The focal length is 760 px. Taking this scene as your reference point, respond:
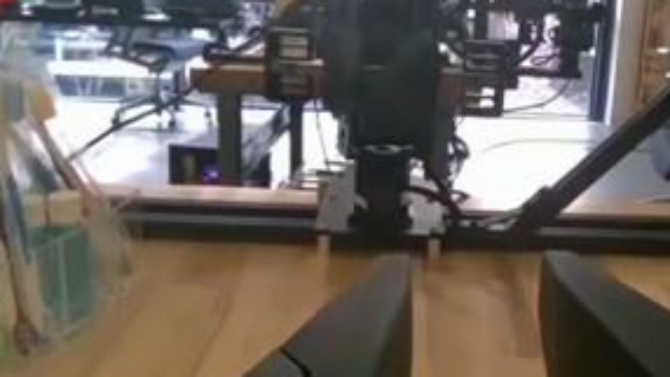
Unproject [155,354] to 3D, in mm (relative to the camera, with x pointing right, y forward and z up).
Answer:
(-122, 549, -115)

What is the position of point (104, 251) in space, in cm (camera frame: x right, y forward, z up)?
(-17.7, 61.7, -4.8)

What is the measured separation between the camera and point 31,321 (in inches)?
21.46

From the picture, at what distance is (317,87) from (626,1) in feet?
12.596

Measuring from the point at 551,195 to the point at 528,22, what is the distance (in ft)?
5.621

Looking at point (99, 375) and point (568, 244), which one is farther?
point (568, 244)

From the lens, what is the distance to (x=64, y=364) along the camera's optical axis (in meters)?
0.536

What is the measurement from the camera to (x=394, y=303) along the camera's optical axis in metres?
0.088

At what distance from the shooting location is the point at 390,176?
0.739 metres

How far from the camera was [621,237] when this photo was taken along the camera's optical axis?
2.400 feet

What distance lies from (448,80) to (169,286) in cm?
29.2

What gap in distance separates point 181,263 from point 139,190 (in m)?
0.188

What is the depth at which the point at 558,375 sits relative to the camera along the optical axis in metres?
0.095

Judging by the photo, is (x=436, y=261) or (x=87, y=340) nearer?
(x=87, y=340)

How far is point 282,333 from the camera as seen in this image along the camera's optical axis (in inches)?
22.79

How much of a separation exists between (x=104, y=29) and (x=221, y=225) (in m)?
3.726

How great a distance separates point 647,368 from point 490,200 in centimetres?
78.7

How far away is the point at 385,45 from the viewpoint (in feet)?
1.860

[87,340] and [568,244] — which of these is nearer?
[87,340]

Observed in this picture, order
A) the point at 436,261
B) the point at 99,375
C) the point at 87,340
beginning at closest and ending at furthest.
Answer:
the point at 99,375, the point at 87,340, the point at 436,261

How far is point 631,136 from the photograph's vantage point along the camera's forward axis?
70.2 centimetres

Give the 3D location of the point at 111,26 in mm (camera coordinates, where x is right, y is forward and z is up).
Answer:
(-1172, 4126, 863)

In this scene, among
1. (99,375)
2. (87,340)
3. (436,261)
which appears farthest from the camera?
(436,261)
